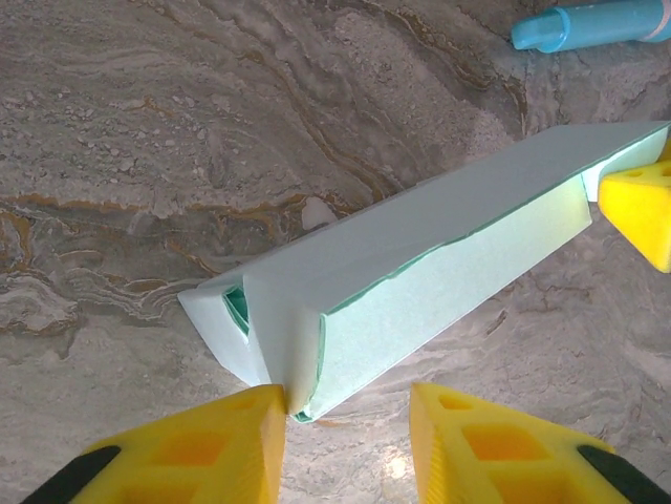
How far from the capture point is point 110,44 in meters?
0.190

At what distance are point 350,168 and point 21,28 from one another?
16.4cm

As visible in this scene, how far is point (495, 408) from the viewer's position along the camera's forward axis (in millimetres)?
76

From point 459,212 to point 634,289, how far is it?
320 millimetres

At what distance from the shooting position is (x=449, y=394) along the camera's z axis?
3.25 inches

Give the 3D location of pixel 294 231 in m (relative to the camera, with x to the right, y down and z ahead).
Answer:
(-0.025, -0.011, 0.222)

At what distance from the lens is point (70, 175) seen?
0.178m

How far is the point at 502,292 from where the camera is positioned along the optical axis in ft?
0.940

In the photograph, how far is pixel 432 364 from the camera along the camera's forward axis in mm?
253

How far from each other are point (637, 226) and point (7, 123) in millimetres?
252

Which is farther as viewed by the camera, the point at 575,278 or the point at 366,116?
the point at 575,278

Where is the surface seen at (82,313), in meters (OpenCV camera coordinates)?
(-0.111, 0.026, 0.174)

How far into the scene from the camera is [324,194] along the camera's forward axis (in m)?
0.232

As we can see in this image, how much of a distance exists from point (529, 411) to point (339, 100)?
0.246 metres

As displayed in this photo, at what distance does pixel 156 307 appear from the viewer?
0.188 metres

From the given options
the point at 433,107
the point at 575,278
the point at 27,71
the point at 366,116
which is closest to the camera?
the point at 27,71

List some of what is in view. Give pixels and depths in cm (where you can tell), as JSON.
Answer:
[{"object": "box", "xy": [419, 252]}, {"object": "teal toy microphone", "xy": [599, 23], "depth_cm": 32.5}]

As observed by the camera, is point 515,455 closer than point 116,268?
Yes
